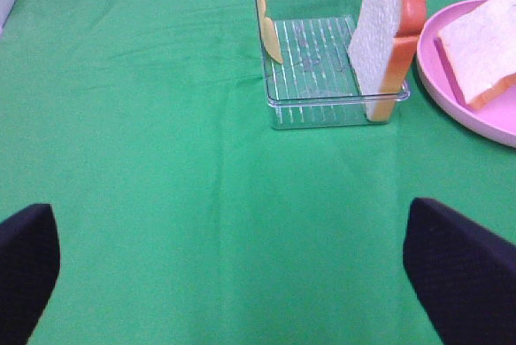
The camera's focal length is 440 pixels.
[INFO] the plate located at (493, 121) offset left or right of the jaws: Right 10.3 inches.
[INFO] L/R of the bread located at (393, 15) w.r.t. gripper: Right.
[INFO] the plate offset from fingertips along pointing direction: 11.7 inches.
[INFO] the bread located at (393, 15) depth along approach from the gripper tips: 10.6 inches.
